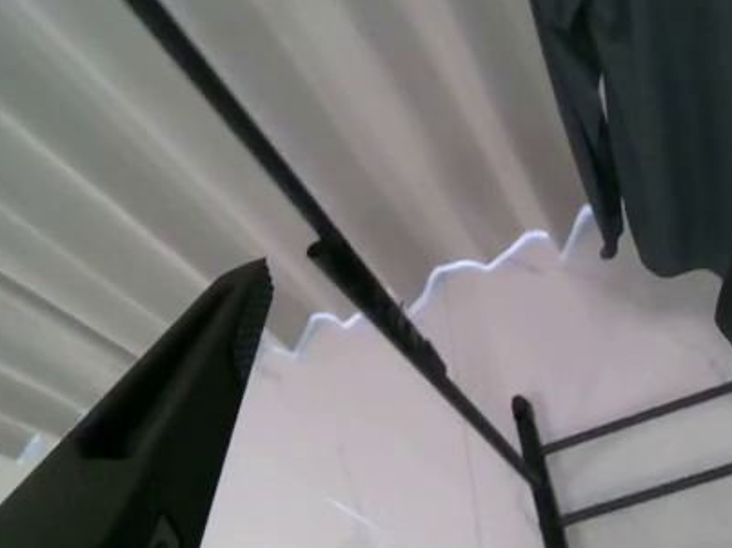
- Depth to point (360,167), please. In inches, please. No need to be exact.
- around 51 in
- Depth to point (607,425), please. In inches, please. No need to be exact.
- around 42 in
- Depth to point (680,409), please. In inches, please. No need to be exact.
- around 40 in
